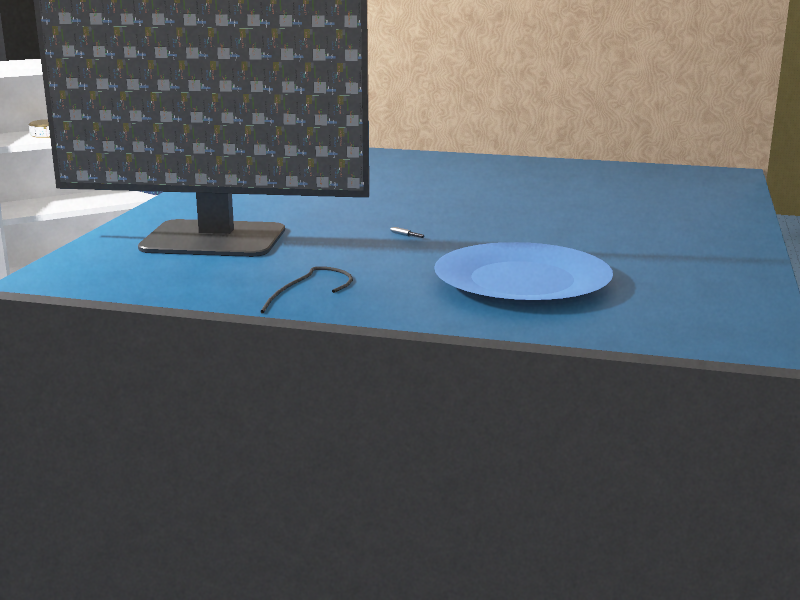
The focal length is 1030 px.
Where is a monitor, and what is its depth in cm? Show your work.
Position in the image: (208, 106)
Edges: (49, 128), (368, 128)
Size in the image = 368 − 49 = 319 px
Real size ≈ 53.3 cm
Depth = focal length × real size / size in the image = 1030 × 53.3 / 319 = 172.1 cm
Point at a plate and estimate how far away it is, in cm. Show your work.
Position in the image: (523, 271)
Edges: (435, 271), (611, 271)
Size in the image = 611 − 435 = 176 px
Real size ≈ 26.4 cm
Depth = focal length × real size / size in the image = 1030 × 26.4 / 176 = 154.5 cm
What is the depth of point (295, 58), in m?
1.620
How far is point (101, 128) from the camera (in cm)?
169.6
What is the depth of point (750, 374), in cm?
86.5
